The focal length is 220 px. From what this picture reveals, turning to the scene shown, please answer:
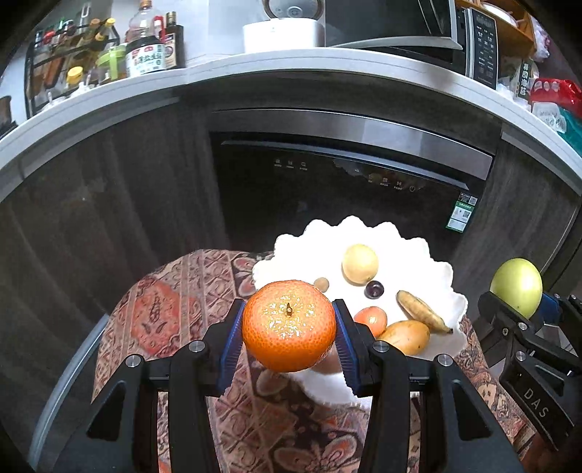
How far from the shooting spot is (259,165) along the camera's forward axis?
461 mm

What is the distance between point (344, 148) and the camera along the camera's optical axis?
37.6 cm

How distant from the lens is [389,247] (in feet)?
1.106

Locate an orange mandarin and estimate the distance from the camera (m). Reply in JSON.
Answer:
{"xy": [288, 324], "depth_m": 0.090}

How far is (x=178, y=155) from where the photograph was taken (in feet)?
1.444

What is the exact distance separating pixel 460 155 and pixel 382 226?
204 mm

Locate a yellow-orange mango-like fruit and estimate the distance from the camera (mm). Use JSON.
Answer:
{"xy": [407, 336], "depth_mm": 226}

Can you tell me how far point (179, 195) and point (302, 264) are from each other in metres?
0.357

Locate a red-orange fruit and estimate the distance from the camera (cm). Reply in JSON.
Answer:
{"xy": [371, 319], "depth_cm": 24.3}

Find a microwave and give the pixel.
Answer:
(436,32)

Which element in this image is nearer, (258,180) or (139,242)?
(139,242)

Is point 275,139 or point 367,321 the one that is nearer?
point 367,321

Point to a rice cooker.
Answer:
(284, 32)

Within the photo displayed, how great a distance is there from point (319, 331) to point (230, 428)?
0.206 metres

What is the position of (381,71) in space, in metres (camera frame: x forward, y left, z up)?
(0.233, -0.139, 0.262)

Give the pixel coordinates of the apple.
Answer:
[516,287]

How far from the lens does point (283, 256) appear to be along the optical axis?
0.315 metres

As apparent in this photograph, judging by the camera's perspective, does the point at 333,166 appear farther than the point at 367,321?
Yes

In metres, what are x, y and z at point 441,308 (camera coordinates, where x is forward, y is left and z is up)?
(0.250, -0.215, -0.085)

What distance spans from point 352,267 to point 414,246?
11.4 cm

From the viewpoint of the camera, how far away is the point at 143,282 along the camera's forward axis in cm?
34.1

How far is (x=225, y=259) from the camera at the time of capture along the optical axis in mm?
385

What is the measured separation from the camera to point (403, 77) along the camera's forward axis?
0.226 meters
